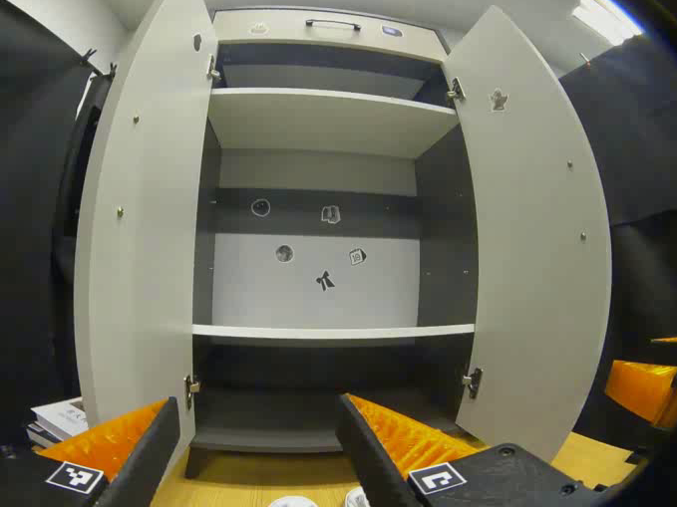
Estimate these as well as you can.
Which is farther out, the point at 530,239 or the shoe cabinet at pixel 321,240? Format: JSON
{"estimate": "shoe cabinet at pixel 321,240"}

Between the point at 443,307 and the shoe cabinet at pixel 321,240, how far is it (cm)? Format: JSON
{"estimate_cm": 31}

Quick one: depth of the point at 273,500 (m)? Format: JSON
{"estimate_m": 0.35}

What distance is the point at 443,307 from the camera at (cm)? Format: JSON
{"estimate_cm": 60}

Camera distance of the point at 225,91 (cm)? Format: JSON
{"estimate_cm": 46}

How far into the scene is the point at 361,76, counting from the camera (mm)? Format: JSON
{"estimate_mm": 633}

